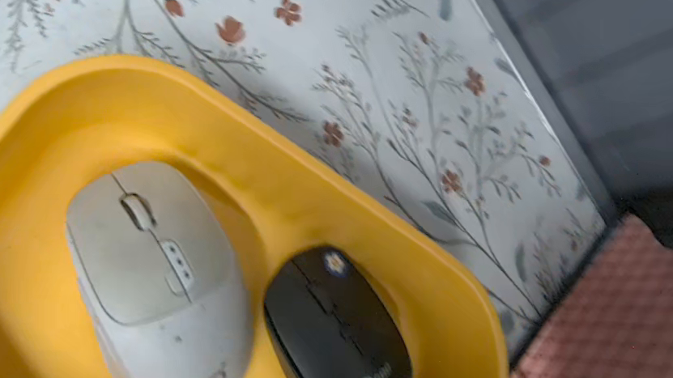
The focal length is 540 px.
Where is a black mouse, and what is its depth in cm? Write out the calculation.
Pixel: (335, 335)
Edge pixels: (285, 376), (393, 322)
Apparent span = √((393 − 285)² + (376 − 322)²) = 121 px
Physical span ≈ 5.9 cm
Distance = focal length × physical span ÷ apparent span = 540 × 5.9 ÷ 121 = 26.3 cm
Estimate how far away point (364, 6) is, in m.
0.36
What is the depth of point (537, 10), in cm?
41.8
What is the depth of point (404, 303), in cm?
30.2
